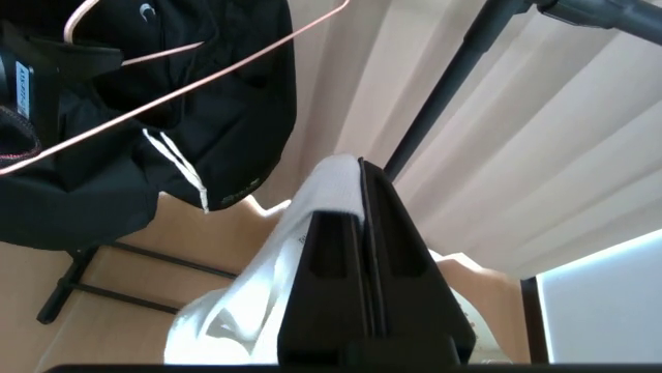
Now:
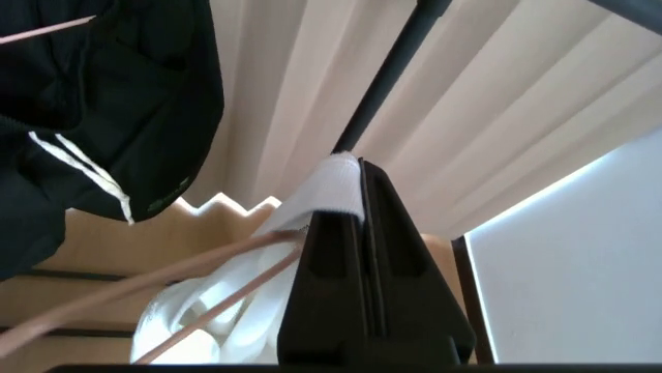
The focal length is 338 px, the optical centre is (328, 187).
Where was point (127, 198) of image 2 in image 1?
[205, 190]
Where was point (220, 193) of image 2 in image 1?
[288, 199]
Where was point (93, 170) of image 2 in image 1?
[182, 163]
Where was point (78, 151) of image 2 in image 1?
[173, 147]
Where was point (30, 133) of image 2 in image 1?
[143, 129]
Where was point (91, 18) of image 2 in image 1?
[199, 43]
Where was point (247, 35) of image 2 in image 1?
[327, 60]
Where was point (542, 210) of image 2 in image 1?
[633, 265]
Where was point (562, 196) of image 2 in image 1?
[661, 252]
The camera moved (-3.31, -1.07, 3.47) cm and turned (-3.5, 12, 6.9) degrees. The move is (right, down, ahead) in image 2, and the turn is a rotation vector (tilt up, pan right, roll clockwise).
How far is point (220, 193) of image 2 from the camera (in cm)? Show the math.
Same point in image 1: (288, 199)
Lens distortion: small
Corrected for the turn = (288, 199) rotated by (3.5, -12, -6.9) degrees = (214, 188)
Parallax in x = 214 − 220 = -6 px, too small to triangulate
Estimated depth ≈ 133.1 cm
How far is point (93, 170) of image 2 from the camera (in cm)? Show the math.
Same point in image 1: (182, 163)
Lens distortion: small
Corrected for the turn = (182, 163) rotated by (3.5, -12, -6.9) degrees = (84, 162)
Parallax in x = 84 − 93 = -9 px, too small to triangulate
Estimated depth ≈ 42.2 cm
